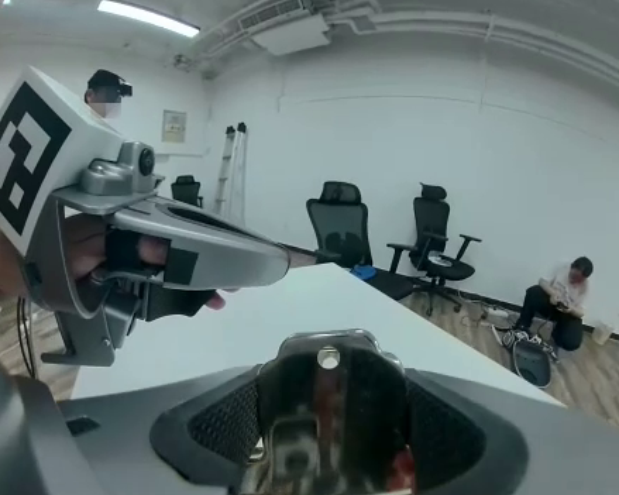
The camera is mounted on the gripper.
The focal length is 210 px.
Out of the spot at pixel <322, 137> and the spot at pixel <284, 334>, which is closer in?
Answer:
spot at pixel <284, 334>
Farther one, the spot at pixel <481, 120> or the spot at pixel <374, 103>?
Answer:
spot at pixel <374, 103>
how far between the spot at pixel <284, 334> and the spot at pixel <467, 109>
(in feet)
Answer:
8
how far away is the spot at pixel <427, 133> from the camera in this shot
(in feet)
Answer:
6
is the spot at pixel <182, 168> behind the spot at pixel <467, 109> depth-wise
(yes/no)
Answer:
Yes
